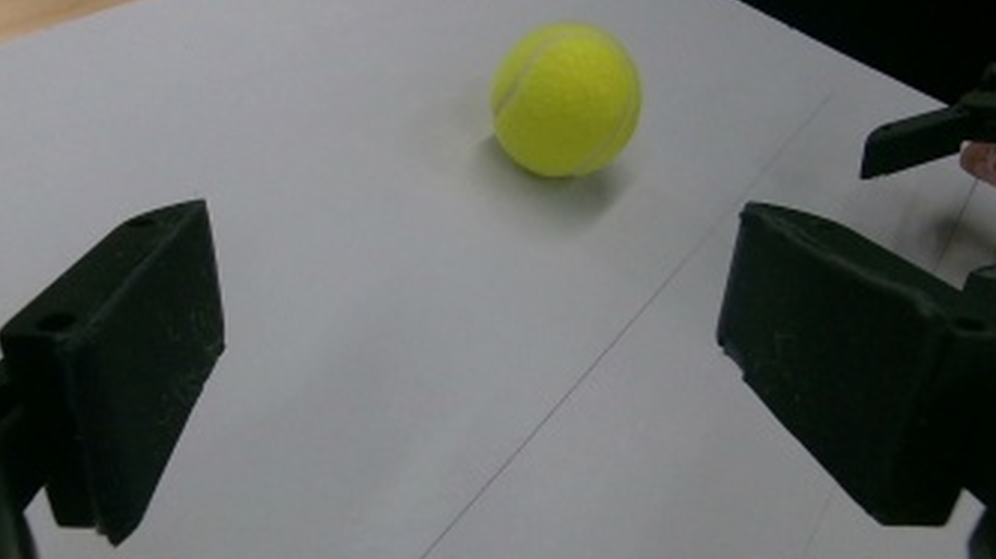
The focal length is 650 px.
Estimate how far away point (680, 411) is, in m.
0.241
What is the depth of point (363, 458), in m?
0.208
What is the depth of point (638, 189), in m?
0.317
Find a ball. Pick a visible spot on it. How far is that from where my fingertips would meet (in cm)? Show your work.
Where the fingertips would meet: at (459, 268), depth ≈ 10.8 cm
Ball: at (566, 100), depth ≈ 26.5 cm
Forward = object depth − fingertip depth = 26.5 − 10.8 = 15.7 cm
Right of the fingertips ≈ 5.1 cm
Down from the fingertips ≈ -7.6 cm
Distance = √(forward² + right² + down²) = √(15.7² + 5.1² + (-7.6)²) = 18.2 cm
